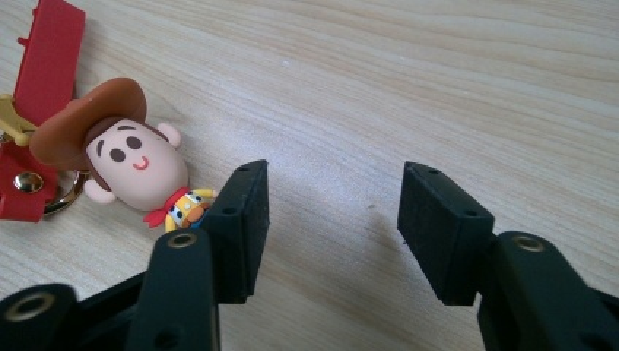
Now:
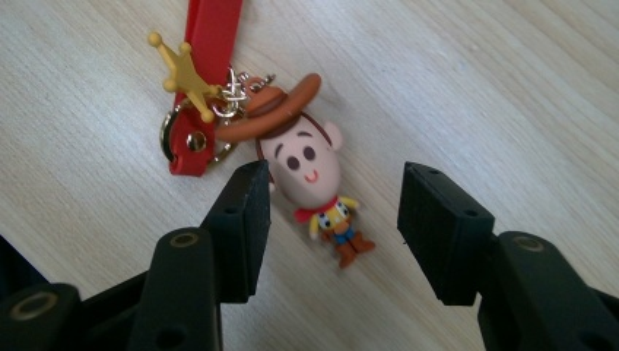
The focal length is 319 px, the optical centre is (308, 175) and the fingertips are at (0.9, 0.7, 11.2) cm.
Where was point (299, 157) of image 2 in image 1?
[123, 148]
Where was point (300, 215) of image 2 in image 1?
[153, 218]
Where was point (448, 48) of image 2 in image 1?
[271, 54]
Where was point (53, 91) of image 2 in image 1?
out of view
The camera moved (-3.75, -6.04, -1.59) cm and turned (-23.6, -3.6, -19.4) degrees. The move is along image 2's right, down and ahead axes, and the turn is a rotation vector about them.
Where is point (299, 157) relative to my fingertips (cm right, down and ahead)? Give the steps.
Match in image 1: (123, 148)
Lens distortion: small
Without the rotation = (123, 148) rotated by (23.6, 3.6, 19.4) degrees = (165, -61)
Shift in y = -61 - 157 = -218 px
Pixels from centre = -61 - 175 = -236 px
Depth = (focal length * move down - pixels from centre * move ahead) / shift = (319 * (-6.04) - (-236) * (-1.59)) / (-218) = (-1926.76 - 375.24) / (-218) = -2302 / (-218) = 10.6 cm
Right of the camera = (x - centre x) * depth / focal length = (299 - 308) * 10.6 / 319 = -0.3 cm
Down from the camera = (y - centre y) * depth / focal length = (157 - 175) * 10.6 / 319 = -0.6 cm
Offset = (right, down, depth) - fingertips = (-0.3, -0.6, 10.6) - (0.9, 0.7, 11.2) = (-1.2, -1.3, -0.6) cm
Between the fingers? maybe
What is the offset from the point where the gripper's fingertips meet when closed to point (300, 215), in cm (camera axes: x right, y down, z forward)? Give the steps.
Match in image 1: (153, 218)
Lens distortion: small
Without the rotation = (153, 218) rotated by (23.6, 3.6, 19.4) degrees = (185, 33)
Shift in y = 33 - 215 = -182 px
Pixels from centre = 33 - 175 = -142 px
Depth = (focal length * move down - pixels from centre * move ahead) / shift = (319 * (-6.04) - (-142) * (-1.59)) / (-182) = (-1926.76 - 225.78) / (-182) = -2152.54 / (-182) = 11.8 cm
Right of the camera = (x - centre x) * depth / focal length = (300 - 308) * 11.8 / 319 = -0.3 cm
Down from the camera = (y - centre y) * depth / focal length = (215 - 175) * 11.8 / 319 = 1.5 cm
Offset = (right, down, depth) - fingertips = (-0.3, 1.5, 11.8) - (0.9, 0.7, 11.2) = (-1.2, 0.8, 0.6) cm
Between the fingers? maybe
